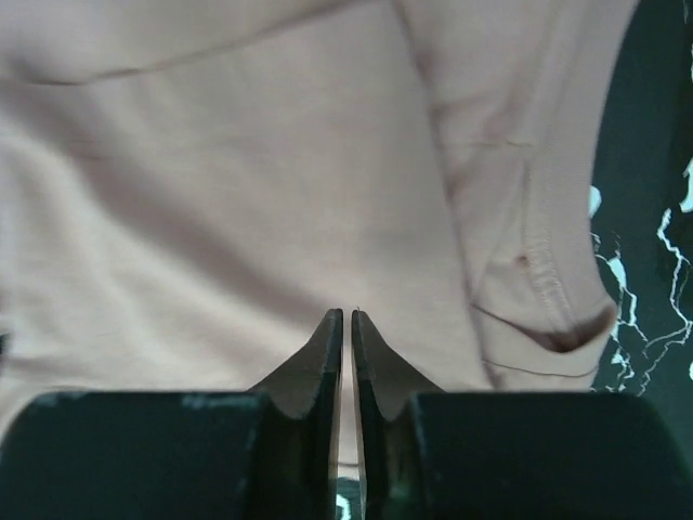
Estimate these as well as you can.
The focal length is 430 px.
Input: Is pixel column 229, row 464 less than 6 centimeters out from the lens?
Output: Yes
Input: Need depth of pixel column 588, row 319 from the camera. Round it.
Output: Approx. 19 centimeters
Input: Q: distance between pixel column 432, row 287 and pixel column 595, row 443? Round it.
Output: Approx. 16 centimeters
Input: Distance of pixel column 180, row 120 from the lens? Round it.
Output: Approx. 15 centimeters
Input: how far apart pixel column 632, row 228 and pixel column 229, row 464
Round it.
Output: Approx. 19 centimeters
Input: Which is closest to the camera between pixel column 432, row 287 and pixel column 100, row 233?
Output: Pixel column 100, row 233
Input: how far between pixel column 588, row 319 and pixel column 100, row 233
Round it.
Output: Approx. 21 centimeters
